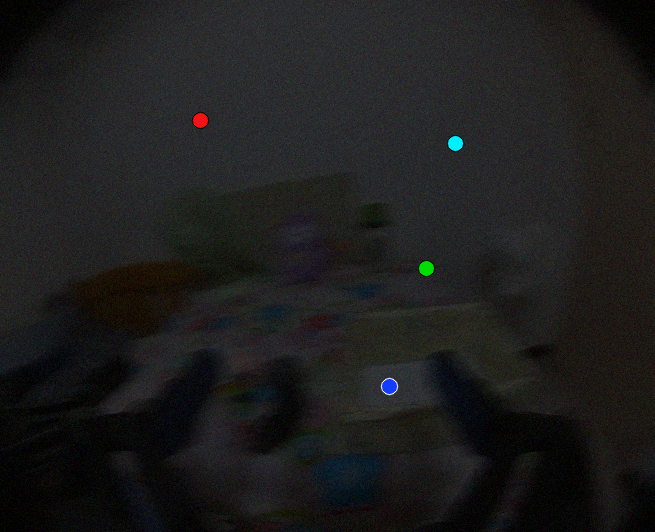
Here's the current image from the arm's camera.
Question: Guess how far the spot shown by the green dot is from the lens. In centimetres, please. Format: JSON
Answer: {"value_cm": 83.0}

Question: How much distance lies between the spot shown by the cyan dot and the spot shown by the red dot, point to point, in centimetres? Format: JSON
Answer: {"value_cm": 84.9}

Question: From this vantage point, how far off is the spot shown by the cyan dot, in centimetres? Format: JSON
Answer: {"value_cm": 65.9}

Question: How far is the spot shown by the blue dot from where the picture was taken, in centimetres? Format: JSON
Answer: {"value_cm": 31.2}

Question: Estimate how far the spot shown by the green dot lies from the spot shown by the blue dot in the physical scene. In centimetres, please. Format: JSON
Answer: {"value_cm": 61.0}

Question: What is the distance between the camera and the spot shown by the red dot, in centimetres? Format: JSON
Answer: {"value_cm": 63.7}

